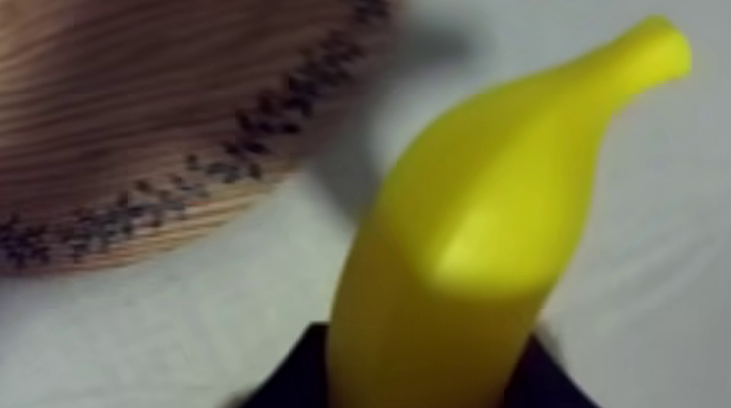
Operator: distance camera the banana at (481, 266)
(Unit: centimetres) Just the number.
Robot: 9.1
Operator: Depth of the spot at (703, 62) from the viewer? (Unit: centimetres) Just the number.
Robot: 32.2
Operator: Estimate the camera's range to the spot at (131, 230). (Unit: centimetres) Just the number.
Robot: 25.5
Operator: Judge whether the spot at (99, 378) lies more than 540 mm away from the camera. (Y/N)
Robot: N
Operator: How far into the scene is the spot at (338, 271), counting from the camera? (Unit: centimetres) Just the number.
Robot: 30.4
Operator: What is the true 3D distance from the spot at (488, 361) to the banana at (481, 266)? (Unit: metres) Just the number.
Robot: 0.017
